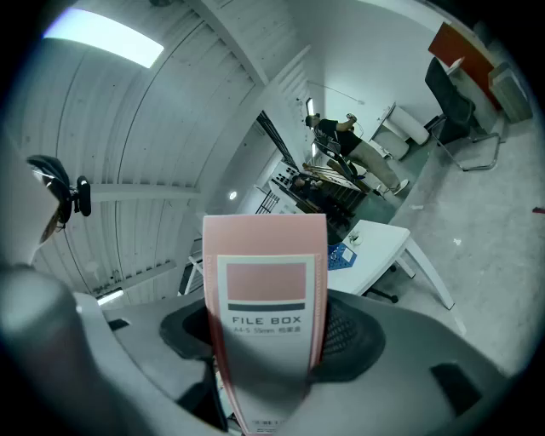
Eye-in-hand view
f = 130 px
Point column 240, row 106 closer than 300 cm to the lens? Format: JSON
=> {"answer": true}
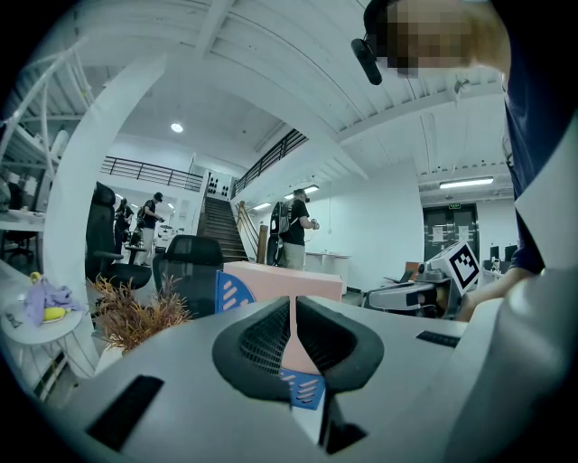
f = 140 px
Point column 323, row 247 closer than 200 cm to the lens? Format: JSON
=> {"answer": false}
